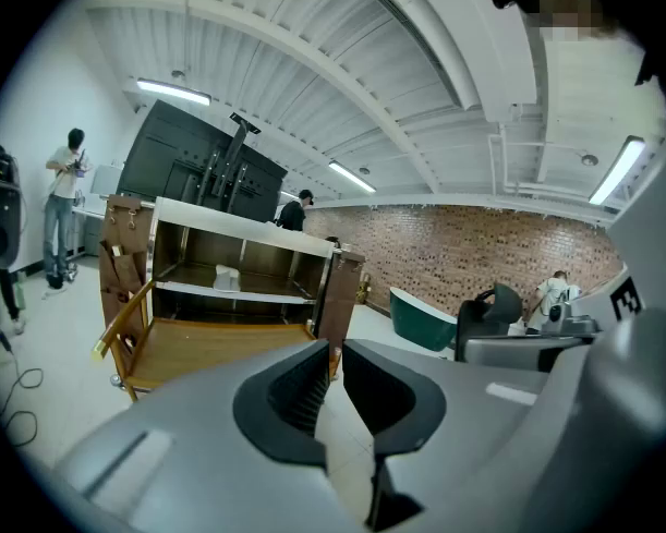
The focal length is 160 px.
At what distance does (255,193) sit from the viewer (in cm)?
110.9

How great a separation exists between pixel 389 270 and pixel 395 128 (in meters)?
2.300

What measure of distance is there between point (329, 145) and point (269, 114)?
111.7 cm

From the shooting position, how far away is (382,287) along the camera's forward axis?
9.972 ft

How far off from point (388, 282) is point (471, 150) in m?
2.467

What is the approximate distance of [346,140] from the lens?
2233mm

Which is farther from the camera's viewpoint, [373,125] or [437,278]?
[437,278]

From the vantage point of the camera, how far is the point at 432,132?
1.471 meters

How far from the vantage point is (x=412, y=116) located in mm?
1356

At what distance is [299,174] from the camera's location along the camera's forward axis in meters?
3.595

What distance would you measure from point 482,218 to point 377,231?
6.324 feet

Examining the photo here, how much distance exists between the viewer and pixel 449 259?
228.8cm

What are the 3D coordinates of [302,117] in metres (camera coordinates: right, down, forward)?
(-0.468, -2.193, 1.884)

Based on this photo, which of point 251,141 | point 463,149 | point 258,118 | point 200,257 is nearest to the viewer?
point 200,257

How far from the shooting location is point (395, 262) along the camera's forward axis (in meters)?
2.942

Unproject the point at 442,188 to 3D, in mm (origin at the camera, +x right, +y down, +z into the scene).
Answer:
(1942, -1395, 2422)

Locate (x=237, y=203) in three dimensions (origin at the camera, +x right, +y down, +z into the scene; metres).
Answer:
(-0.682, -0.442, 1.029)

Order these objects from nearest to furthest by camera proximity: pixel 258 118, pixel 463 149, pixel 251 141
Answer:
pixel 463 149
pixel 258 118
pixel 251 141

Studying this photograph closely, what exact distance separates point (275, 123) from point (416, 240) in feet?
10.307

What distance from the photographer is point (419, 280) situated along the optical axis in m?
2.604

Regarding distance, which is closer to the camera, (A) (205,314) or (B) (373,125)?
(A) (205,314)

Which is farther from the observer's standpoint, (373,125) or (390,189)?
(390,189)

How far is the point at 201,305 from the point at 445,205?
11.182ft
